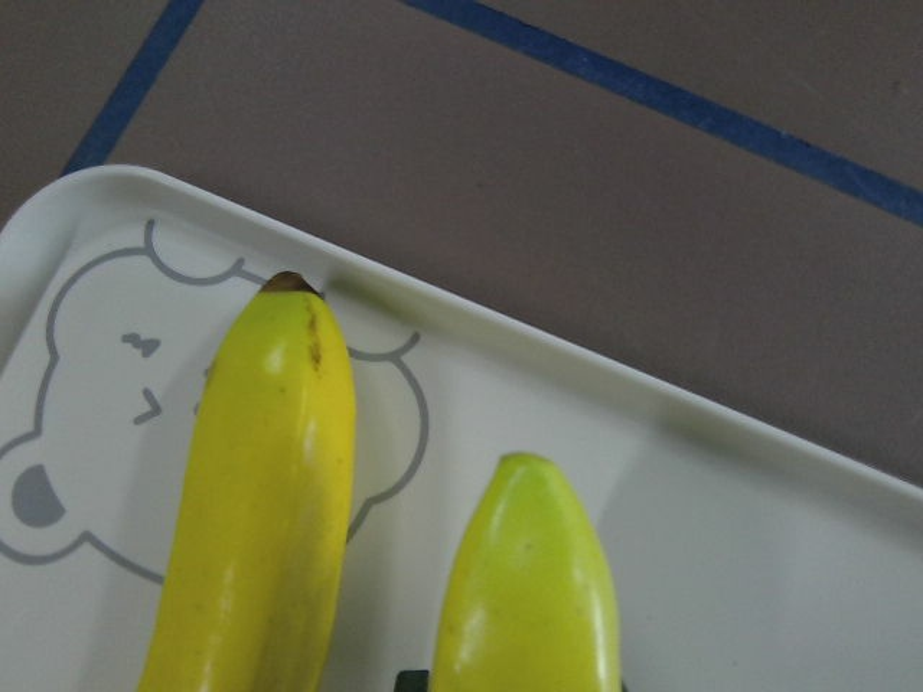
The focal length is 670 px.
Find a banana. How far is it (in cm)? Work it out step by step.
Pixel: (251, 583)
Edge pixels: (187, 475), (347, 510)
Size in the image = √((347 - 187)² + (510 - 475)²) = 164 px
True size ≈ 3.7 cm
Distance = focal length · true size / size in the image = 670 · 3.7 / 164 = 15.1 cm
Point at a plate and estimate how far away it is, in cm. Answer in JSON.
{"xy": [767, 554], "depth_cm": 17.2}
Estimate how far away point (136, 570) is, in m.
0.177
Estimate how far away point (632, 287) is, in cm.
18.7
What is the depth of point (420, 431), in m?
0.180
